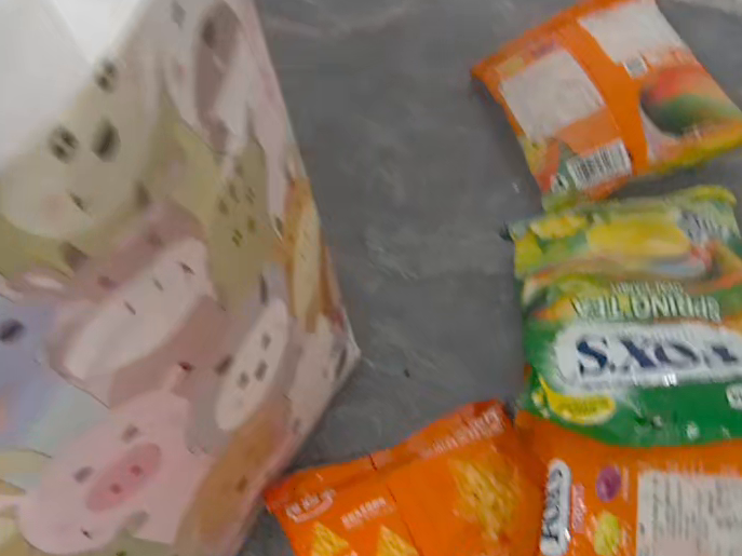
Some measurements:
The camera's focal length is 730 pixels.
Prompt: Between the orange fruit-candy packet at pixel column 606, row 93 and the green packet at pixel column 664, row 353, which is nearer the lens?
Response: green packet

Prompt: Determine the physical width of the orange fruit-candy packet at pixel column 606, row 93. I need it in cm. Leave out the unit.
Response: 11.8

